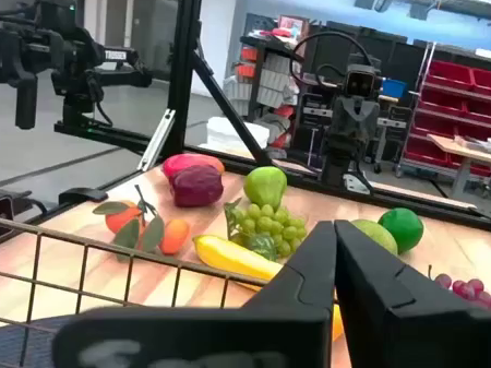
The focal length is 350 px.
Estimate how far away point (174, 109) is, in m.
0.75
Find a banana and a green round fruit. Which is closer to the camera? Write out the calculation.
Banana: pixel (222, 253), depth ≈ 40.5 cm
Green round fruit: pixel (400, 222), depth ≈ 54.0 cm
Depths: 40.5 < 54.0
Closer to the camera: banana
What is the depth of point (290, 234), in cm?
47.6
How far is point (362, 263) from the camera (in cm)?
7.5
